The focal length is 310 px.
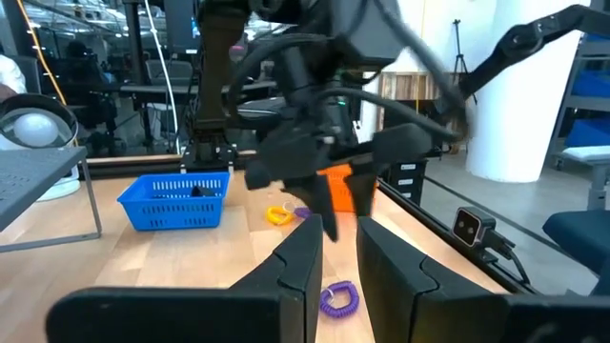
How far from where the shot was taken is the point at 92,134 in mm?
2525

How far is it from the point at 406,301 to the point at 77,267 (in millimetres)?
448

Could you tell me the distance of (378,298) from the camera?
3.16 inches

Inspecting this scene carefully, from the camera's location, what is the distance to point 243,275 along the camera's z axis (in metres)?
0.37

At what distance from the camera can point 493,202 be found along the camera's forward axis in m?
2.10

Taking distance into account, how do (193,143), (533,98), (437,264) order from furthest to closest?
(533,98) > (193,143) > (437,264)

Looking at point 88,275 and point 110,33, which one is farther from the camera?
point 110,33

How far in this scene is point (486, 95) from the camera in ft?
8.01

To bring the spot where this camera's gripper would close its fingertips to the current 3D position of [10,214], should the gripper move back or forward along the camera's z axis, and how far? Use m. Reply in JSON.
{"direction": "forward", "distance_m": 0.126}

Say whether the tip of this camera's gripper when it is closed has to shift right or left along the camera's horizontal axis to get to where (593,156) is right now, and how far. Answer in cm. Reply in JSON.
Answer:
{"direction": "right", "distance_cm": 99.7}

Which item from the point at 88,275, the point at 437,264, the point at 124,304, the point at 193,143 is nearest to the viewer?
the point at 124,304

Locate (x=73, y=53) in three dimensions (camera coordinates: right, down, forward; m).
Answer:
(-1.852, -0.955, 2.417)

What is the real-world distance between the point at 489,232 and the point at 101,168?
0.78 m

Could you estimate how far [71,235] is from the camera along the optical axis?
44.3cm

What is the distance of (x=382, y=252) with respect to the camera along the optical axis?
0.254 feet

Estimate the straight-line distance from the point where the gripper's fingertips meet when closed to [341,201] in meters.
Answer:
0.43

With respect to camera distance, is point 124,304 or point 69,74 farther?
point 69,74

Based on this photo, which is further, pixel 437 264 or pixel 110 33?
pixel 110 33

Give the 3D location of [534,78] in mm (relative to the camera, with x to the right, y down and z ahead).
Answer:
(1626, -687, 2190)

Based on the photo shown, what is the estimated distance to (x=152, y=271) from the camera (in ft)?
1.22

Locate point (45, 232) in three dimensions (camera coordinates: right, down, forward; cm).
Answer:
(-38.8, 8.7, 45.2)

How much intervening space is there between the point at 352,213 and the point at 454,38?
275.1cm

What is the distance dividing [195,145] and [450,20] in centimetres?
268.3

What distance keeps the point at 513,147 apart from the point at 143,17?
8.585 ft

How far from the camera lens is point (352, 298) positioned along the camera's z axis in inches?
13.03

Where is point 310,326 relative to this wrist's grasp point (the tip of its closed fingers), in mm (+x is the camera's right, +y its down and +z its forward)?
(-10, 16, -39)

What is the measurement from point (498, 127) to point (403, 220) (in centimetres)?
240.6
